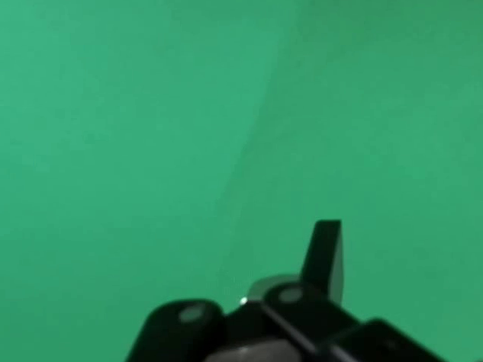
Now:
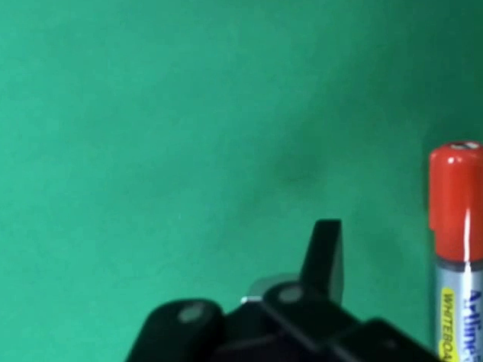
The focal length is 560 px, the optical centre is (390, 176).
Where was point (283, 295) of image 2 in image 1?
on the gripper
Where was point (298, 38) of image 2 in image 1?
out of view
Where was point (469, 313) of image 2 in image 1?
out of view
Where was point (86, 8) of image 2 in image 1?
out of view
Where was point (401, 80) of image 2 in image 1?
out of view
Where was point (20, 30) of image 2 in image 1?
out of view
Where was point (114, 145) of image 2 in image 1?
out of view
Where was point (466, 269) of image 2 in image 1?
out of view
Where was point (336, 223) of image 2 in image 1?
on the gripper
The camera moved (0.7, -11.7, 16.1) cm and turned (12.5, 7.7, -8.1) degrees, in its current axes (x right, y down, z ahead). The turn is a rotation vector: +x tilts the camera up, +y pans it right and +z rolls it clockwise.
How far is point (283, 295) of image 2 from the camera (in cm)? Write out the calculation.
In image 1: it moves with the camera, so can't triangulate
Depth by eye ≈ 11.3 cm
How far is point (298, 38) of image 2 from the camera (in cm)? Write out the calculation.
In image 1: out of view, so can't triangulate
Depth by eye ≈ 17.3 cm
